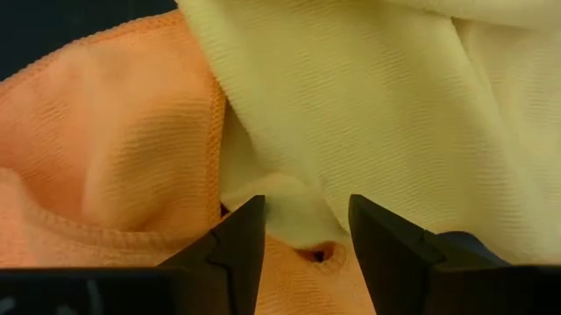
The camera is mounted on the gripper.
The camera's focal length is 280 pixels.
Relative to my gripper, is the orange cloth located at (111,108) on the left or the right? left
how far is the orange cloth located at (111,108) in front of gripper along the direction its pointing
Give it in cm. 0.9 centimeters
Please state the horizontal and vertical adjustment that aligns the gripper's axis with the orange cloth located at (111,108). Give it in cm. left by 7.4 centimeters, up by 3.8 centimeters
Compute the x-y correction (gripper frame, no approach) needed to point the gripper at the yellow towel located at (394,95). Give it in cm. right by 3.4 centimeters, up by 4.1 centimeters
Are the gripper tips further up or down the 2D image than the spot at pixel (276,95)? down
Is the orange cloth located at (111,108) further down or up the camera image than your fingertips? up
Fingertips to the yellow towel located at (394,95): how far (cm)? 5.6 centimeters
